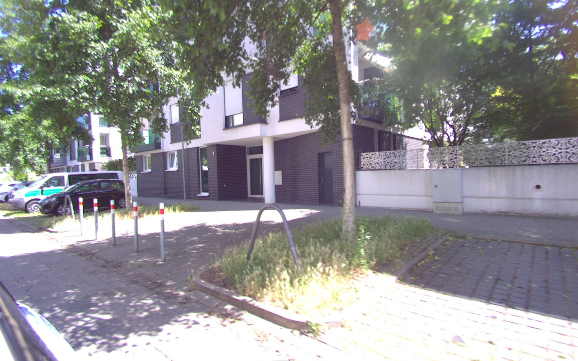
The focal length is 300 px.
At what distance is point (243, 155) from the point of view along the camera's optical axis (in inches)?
698

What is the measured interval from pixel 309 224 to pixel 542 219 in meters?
5.45

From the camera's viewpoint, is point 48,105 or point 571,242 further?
point 48,105

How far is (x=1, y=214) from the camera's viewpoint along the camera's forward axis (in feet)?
50.8

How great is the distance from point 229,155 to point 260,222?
914 centimetres

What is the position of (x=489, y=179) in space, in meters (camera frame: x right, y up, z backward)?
(5.71, 0.00, -8.37)

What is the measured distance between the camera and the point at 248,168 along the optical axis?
1786 centimetres

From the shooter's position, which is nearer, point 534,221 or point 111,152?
point 534,221

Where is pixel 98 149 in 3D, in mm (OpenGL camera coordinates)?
(-17912, 2859, -28981)

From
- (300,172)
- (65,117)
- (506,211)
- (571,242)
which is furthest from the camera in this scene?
(300,172)

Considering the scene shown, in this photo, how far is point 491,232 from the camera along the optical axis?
5.87 m

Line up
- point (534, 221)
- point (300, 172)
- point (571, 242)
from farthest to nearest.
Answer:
point (300, 172)
point (534, 221)
point (571, 242)

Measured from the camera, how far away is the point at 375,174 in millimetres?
10520

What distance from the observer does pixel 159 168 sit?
2043 cm

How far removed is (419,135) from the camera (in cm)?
1656

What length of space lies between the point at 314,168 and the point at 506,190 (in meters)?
6.66

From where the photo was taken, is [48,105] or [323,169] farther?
[323,169]

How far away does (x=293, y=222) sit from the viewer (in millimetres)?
8169

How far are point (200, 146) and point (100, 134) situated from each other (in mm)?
20047

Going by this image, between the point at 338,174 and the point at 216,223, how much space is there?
505 centimetres

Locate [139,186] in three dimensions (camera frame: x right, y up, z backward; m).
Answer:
(-10.86, -0.47, -22.47)

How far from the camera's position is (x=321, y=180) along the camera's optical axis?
41.5 ft

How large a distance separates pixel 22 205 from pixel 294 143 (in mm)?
13114
